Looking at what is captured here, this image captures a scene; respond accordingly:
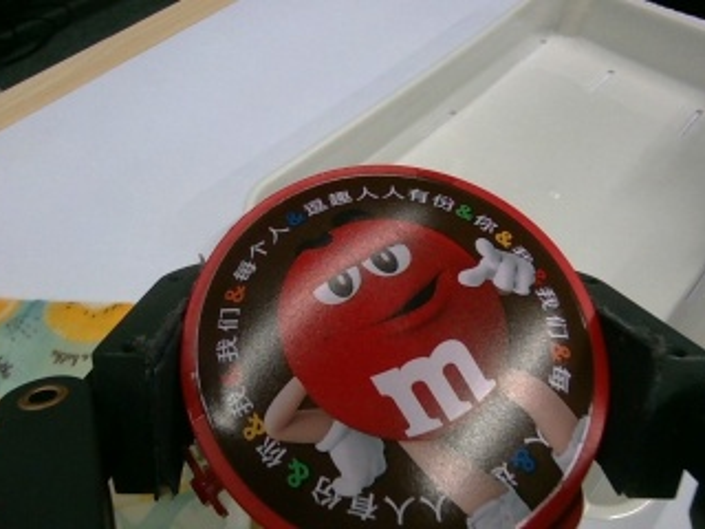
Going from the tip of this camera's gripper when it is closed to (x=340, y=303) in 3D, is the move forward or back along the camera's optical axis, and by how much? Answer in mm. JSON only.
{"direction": "back", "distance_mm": 36}

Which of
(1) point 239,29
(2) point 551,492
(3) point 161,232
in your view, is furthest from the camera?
(1) point 239,29

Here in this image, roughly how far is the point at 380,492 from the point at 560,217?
0.25 meters

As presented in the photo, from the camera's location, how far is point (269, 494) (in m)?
0.07

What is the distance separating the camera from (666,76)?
35.0 cm

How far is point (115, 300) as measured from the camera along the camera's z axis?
0.808 feet

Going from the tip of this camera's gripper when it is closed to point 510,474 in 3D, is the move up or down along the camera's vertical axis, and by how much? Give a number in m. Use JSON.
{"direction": "down", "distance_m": 0.022}

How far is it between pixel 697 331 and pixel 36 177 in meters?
0.38

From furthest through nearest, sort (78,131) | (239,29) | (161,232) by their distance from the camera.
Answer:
(239,29)
(78,131)
(161,232)

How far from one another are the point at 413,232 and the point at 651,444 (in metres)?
0.05

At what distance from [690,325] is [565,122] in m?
0.15

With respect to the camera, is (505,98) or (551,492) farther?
(505,98)

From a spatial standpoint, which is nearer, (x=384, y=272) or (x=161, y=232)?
(x=384, y=272)

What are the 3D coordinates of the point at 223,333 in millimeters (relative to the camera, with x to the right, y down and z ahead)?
(-20, 11, 73)

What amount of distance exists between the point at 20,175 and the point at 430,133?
26.5cm

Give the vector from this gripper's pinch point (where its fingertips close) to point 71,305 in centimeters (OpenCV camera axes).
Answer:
(-14.5, 1.3, 11.9)

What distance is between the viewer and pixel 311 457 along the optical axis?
0.221ft

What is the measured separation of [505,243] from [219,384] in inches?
2.09

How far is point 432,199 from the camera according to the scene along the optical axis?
3.41 inches

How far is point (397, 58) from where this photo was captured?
0.36 m

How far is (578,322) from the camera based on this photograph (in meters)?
0.08

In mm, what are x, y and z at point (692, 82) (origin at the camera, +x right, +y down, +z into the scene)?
(238, -127, 342)

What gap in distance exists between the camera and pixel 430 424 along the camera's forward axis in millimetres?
71

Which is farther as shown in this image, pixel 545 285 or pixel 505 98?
pixel 505 98

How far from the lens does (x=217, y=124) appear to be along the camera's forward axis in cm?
32.4

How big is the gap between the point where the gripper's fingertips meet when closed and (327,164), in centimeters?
17.0

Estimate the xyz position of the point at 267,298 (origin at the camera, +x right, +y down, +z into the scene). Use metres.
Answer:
(-0.014, 0.005, 0.077)
